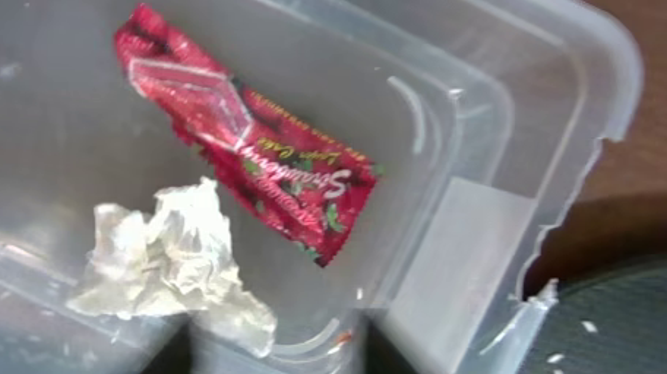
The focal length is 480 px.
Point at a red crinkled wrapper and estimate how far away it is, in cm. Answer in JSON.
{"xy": [299, 178], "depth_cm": 21.4}
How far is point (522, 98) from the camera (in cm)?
23.2
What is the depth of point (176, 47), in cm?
21.0
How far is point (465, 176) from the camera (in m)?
0.233
